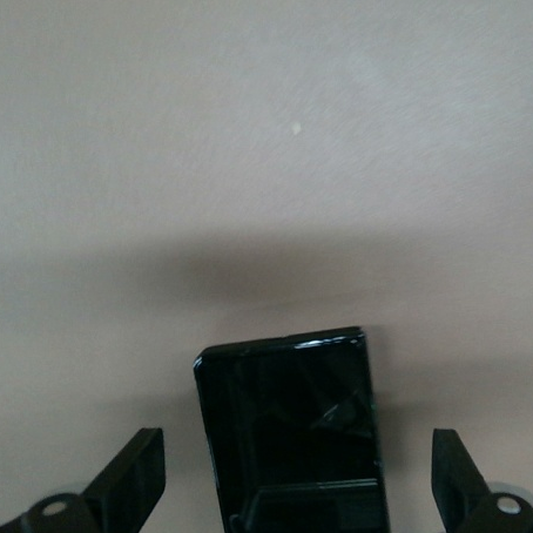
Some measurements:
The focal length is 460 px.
Point to a phone.
289,433
